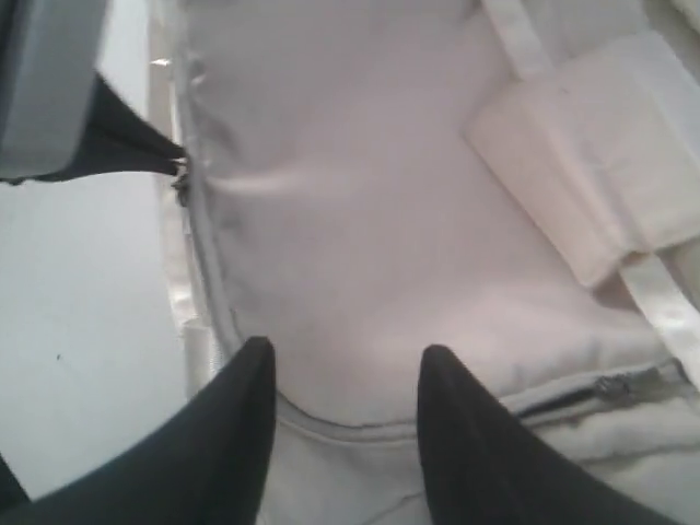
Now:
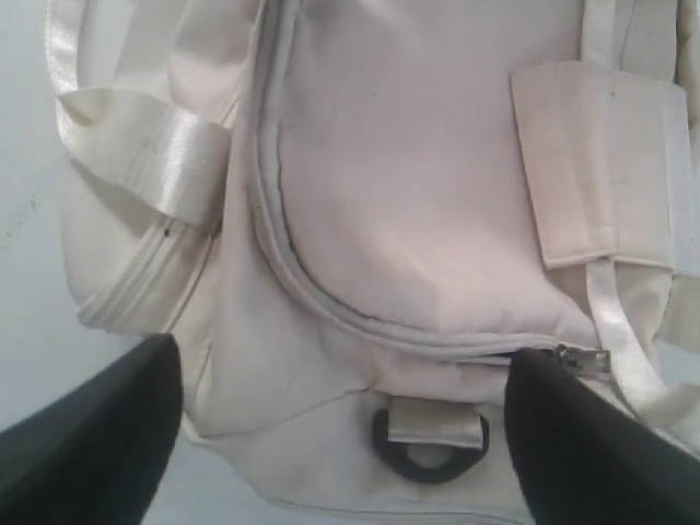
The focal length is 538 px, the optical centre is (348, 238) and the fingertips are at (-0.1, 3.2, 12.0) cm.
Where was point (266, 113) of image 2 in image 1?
[216, 307]
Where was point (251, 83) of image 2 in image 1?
[201, 292]
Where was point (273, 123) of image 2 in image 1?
[225, 310]
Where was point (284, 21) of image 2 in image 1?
[203, 242]
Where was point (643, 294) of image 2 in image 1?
out of view
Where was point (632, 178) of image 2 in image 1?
[628, 158]
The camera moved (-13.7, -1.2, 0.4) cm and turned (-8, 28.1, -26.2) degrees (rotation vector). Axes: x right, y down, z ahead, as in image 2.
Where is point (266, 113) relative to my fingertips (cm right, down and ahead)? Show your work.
Same point in image 1: (216, 307)
Lens distortion: small
With the camera's turn undone = (216, 307) rotated by (8, -28.1, 26.2) degrees = (-129, 83)
Parallax in x = -129 - 266 = -395 px
Pixels from centre = -129 - 348 = -477 px
Depth = (focal length * move right - pixels from centre * move ahead) / parallax = (538 * (-13.7) - (-477) * 0.4) / (-395) = (-7370.6 - (-190.8)) / (-395) = -7179.8 / (-395) = 18.2 cm
Right of the camera = (x - centre x) * depth / focal length = (266 - 348) * 18.2 / 538 = -2.8 cm
Down from the camera = (y - centre y) * depth / focal length = (113 - 238) * 18.2 / 538 = -4.2 cm
Offset = (right, down, depth) - fingertips = (-2.8, -4.2, 18.2) - (-0.1, 3.2, 12.0) = (-2.7, -7.4, 6.2) cm
Between the fingers? no
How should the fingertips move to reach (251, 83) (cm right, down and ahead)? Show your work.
Same point in image 1: (201, 292)
Lens distortion: small
With the camera's turn undone = (201, 292) rotated by (8, -28.1, 26.2) degrees = (-145, 55)
Parallax in x = -145 - 251 = -396 px
Pixels from centre = -145 - 348 = -493 px
Depth = (focal length * move right - pixels from centre * move ahead) / parallax = (538 * (-13.7) - (-493) * 0.4) / (-396) = (-7370.6 - (-197.2)) / (-396) = -7173.4 / (-396) = 18.1 cm
Right of the camera = (x - centre x) * depth / focal length = (251 - 348) * 18.1 / 538 = -3.3 cm
Down from the camera = (y - centre y) * depth / focal length = (83 - 238) * 18.1 / 538 = -5.2 cm
Offset = (right, down, depth) - fingertips = (-3.3, -5.2, 18.1) - (-0.1, 3.2, 12.0) = (-3.2, -8.4, 6.1) cm
Between the fingers? no
